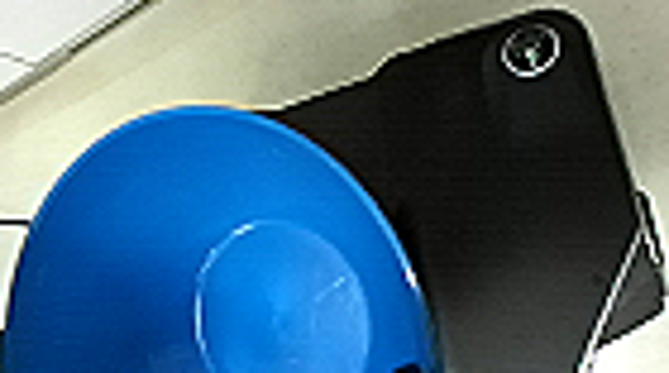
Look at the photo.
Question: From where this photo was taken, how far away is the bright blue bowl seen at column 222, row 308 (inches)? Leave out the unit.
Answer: 7.9

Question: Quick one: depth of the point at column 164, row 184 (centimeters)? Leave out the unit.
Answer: 18.7

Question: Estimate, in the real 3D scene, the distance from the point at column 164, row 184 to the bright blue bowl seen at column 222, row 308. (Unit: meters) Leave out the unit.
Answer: 0.062

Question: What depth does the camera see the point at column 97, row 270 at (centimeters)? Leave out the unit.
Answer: 19.1

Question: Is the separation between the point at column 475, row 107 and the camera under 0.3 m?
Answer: No.

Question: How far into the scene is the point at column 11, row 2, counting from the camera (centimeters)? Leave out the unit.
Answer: 104.3

